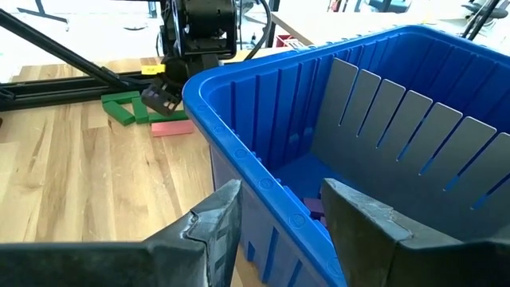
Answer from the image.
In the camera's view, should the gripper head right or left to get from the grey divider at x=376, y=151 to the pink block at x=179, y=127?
left
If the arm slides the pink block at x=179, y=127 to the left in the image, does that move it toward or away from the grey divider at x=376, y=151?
away from
